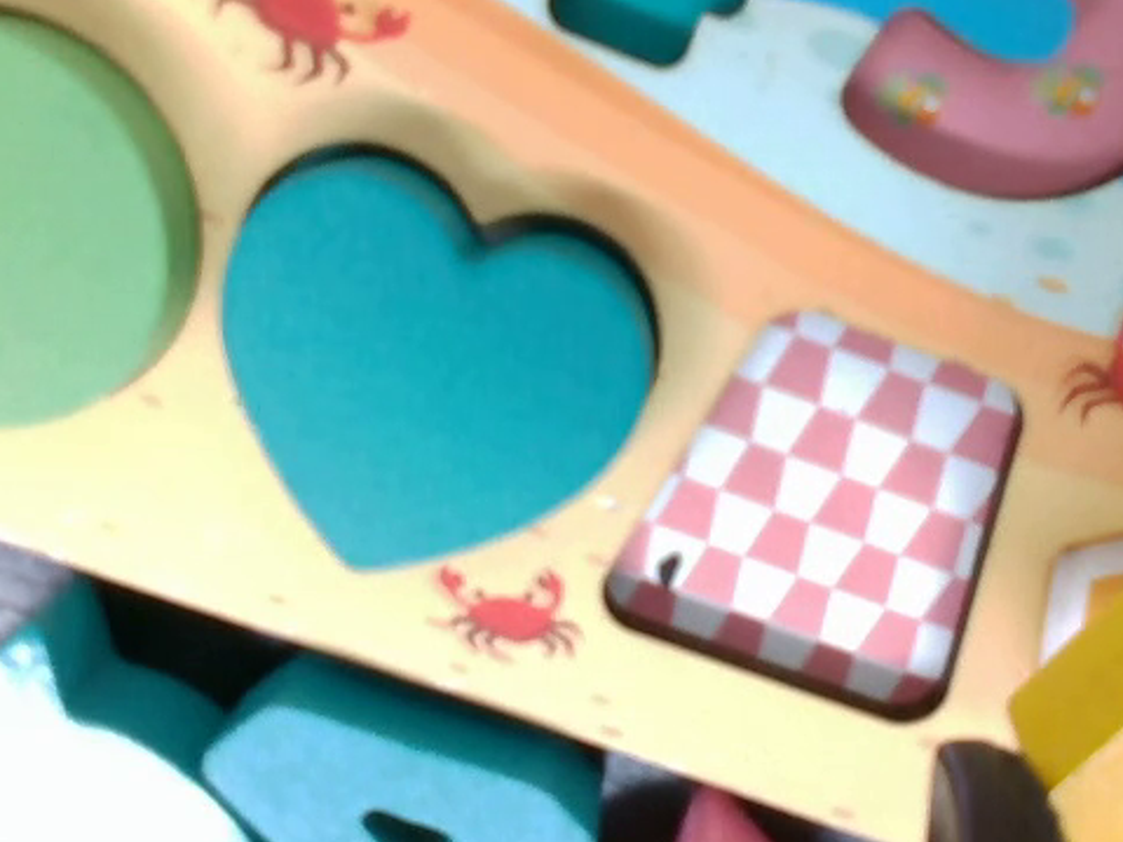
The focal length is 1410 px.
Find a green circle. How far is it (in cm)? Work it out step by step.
Location: (59, 209)
Opposite edges: (60, 31), (60, 413)
Size in pixels = 413 - 31 = 382 px
Real size ≈ 3.2 cm
Depth = focal length × real size / size in pixels = 1410 × 3.2 / 382 = 11.8 cm
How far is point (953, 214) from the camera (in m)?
0.120
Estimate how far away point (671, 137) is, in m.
0.118
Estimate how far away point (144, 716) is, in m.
0.137
